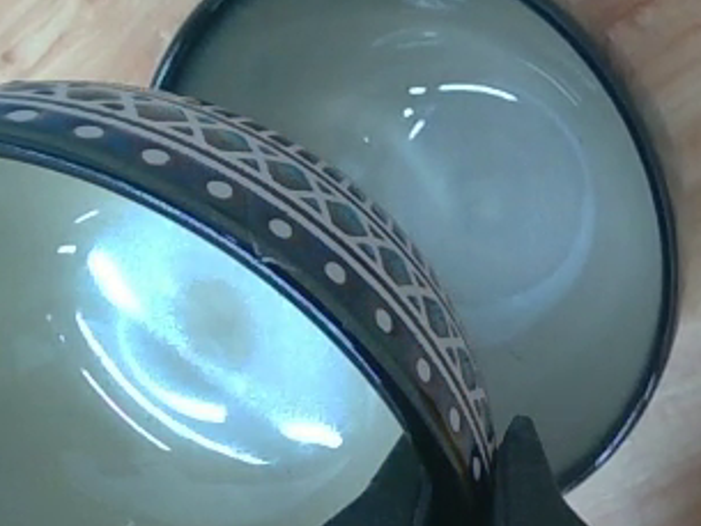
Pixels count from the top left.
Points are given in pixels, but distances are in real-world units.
the spot at pixel (235,465) distance from the spot at pixel (449,122):
0.099 m
measured depth of the spot at pixel (479,83):
0.222 m
the spot at pixel (235,465) distance from viewpoint:
0.170 m
distance the spot at pixel (348,432) to the spot at pixel (479,83):
0.096 m
the spot at pixel (355,423) → the spot at pixel (1,244) length:
0.059 m
the spot at pixel (412,102) depth:
0.231 m
the spot at pixel (1,244) depth estimate:
0.158 m
